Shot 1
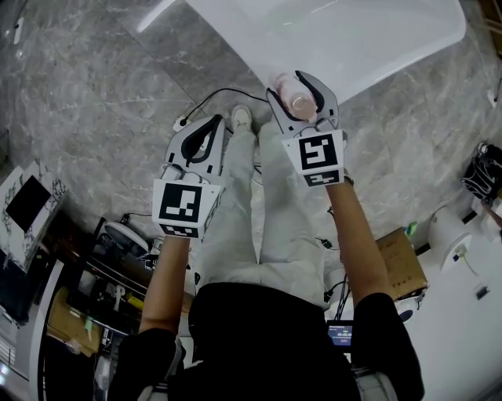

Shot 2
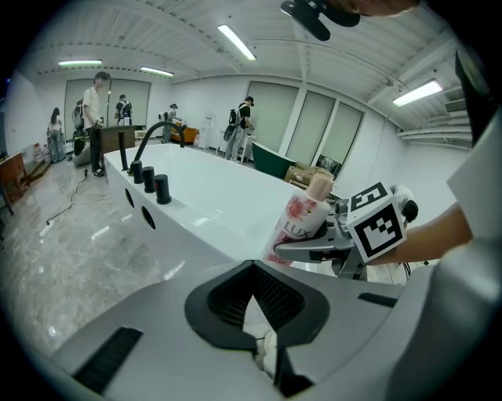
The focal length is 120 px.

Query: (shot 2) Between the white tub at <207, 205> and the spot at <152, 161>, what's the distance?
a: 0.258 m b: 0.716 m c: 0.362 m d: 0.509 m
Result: b
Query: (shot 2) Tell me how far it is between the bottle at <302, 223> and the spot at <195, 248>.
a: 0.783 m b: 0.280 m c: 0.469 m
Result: b
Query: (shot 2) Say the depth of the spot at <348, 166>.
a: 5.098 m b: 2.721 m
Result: b
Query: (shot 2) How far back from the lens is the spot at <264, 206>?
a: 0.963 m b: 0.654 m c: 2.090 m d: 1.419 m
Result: a
